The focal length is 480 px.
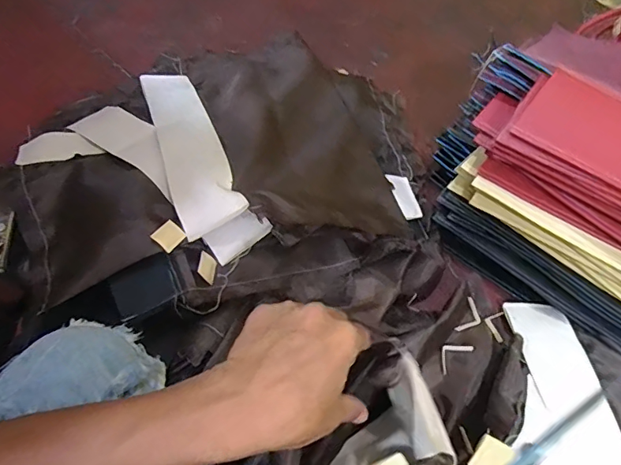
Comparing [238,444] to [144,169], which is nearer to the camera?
[238,444]

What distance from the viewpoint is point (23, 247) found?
1.884ft

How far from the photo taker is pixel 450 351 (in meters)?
0.593

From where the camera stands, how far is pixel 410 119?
86.1 cm

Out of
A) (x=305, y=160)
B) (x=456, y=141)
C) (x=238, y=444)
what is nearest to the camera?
(x=238, y=444)

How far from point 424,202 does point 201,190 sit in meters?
0.373

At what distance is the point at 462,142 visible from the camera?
0.718 metres

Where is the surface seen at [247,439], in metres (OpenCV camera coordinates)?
(-0.036, 0.117, 0.266)

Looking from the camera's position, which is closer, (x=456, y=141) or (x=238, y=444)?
(x=238, y=444)

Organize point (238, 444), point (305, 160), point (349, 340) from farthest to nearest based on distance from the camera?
1. point (305, 160)
2. point (349, 340)
3. point (238, 444)

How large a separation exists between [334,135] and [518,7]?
0.778m

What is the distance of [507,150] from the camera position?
567mm

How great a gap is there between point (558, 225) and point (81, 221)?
56.7 centimetres

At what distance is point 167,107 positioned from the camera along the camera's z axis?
699 millimetres

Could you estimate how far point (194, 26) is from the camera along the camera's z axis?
3.241 ft

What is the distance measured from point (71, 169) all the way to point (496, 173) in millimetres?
532

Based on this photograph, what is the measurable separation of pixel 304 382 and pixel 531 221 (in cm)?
44.3

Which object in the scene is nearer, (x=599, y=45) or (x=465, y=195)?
(x=465, y=195)

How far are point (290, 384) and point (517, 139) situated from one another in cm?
41.4

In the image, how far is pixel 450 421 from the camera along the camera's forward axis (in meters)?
0.541

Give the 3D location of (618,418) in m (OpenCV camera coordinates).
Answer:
(0.340, 0.207, 0.553)

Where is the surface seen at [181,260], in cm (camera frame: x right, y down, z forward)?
(-13.9, 3.0, 50.0)

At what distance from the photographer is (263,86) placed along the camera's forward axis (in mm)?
737
